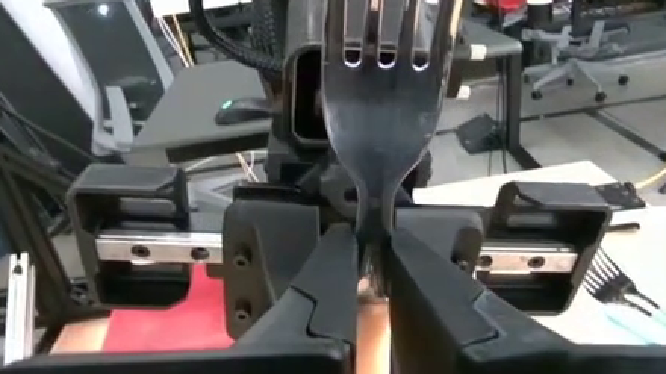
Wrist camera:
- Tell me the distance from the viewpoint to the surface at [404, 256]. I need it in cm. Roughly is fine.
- 9 cm
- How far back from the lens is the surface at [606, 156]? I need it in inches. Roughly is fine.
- 101 in
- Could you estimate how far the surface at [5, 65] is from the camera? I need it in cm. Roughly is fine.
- 254 cm
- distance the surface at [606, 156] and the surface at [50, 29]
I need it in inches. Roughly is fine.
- 127 in
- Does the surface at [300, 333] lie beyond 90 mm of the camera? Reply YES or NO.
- NO
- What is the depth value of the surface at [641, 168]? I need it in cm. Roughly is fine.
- 241 cm
